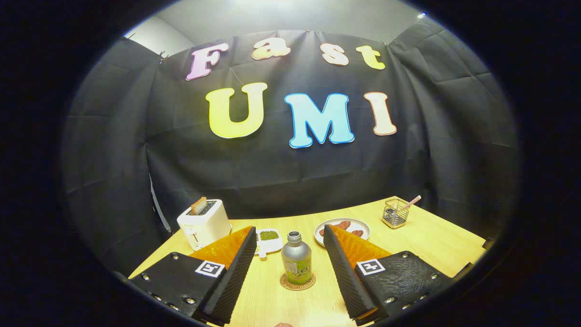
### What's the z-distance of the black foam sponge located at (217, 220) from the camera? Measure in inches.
No black foam sponge in view

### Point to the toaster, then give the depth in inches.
(204, 223), 15in

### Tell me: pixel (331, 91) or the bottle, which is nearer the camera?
bottle

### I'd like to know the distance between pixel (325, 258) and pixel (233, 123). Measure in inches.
28

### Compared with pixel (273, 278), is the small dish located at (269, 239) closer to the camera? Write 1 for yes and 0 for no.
0

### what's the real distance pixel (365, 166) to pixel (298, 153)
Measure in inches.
15

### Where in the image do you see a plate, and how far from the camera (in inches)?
(355, 224), 20in

